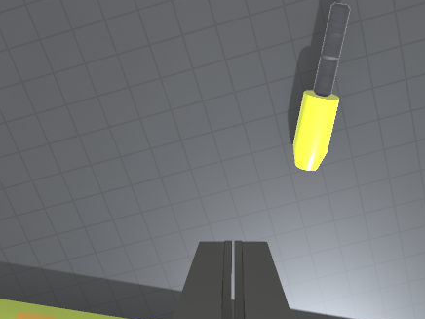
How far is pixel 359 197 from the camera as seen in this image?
0.204 meters

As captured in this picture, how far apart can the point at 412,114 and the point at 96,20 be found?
4.53 inches

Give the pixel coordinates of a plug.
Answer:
[321,96]

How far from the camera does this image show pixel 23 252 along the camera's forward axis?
21.7 cm

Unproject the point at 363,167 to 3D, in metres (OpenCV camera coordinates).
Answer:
(0.056, 0.003, 0.200)

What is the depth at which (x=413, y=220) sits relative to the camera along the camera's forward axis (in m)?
0.207

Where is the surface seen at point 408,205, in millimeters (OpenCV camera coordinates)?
(75, 18, 205)

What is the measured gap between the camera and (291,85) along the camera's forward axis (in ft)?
0.626

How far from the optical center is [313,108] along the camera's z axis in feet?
0.596

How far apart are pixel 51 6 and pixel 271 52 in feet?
0.247

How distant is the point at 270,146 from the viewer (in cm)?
19.9

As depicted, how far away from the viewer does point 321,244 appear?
0.694ft

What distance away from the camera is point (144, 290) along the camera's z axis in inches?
8.72

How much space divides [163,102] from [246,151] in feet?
0.115

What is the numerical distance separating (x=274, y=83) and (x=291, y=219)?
54 millimetres
